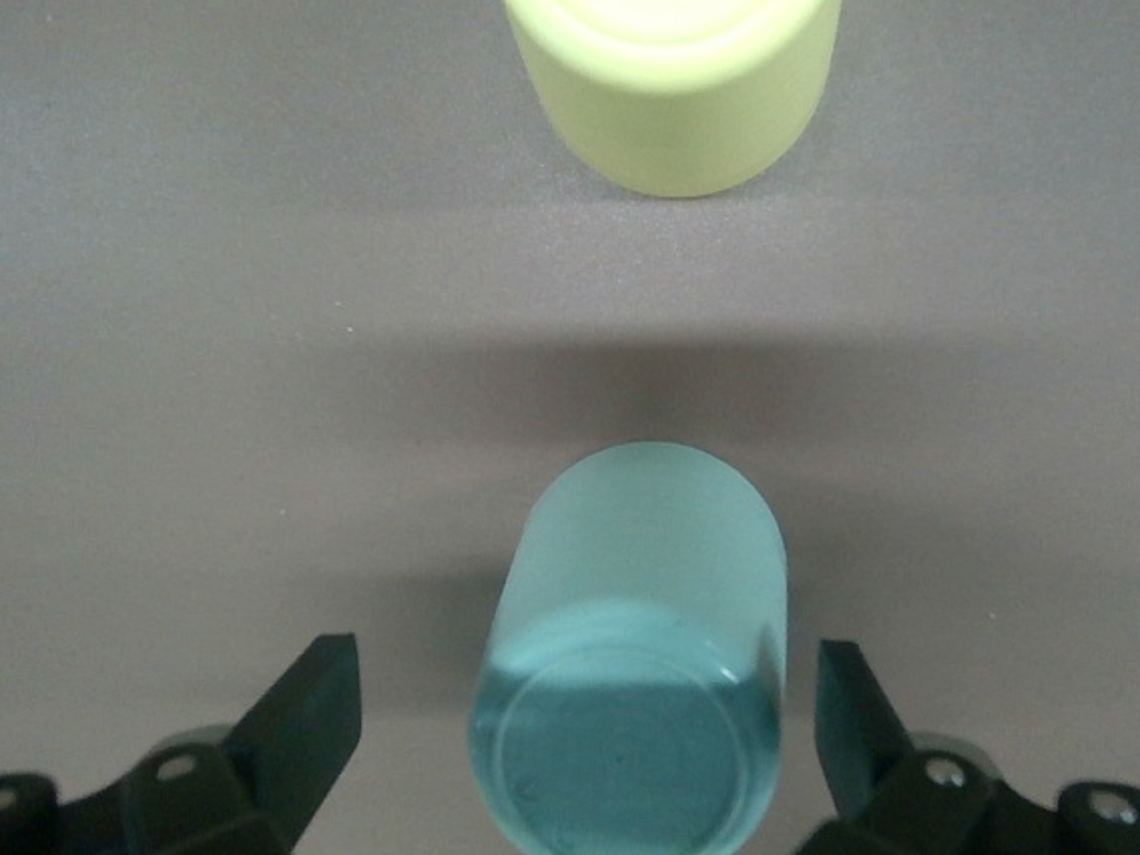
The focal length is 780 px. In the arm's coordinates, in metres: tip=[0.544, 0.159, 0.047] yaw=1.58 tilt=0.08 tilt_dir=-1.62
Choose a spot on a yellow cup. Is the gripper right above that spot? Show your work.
Yellow cup: at (675, 13)
Where the gripper would land: (596, 659)
Error right in the picture ≈ 0.019 m
Error up in the picture ≈ 0.119 m
Picture right, in the arm's axes = (cos(yaw), sin(yaw)) = (cos(1.58), sin(1.58)) = (-0.009, 1.000)
Picture up, in the arm's axes = (-sin(yaw), cos(yaw)) = (-1.000, -0.009)
Move = error right × picture right + error up × picture up = 0.019 × (-0.009, 1.000) + 0.119 × (-1.000, -0.009) = (-0.119, 0.018) m
New position = tip + move = (0.544, 0.159) + (-0.119, 0.018) = (0.425, 0.177) m
Distance to move = √((-0.119)² + 0.018²) = 0.120 m
Lined up (within 0.02 m)? 0.120 ≥ 0.02, so no
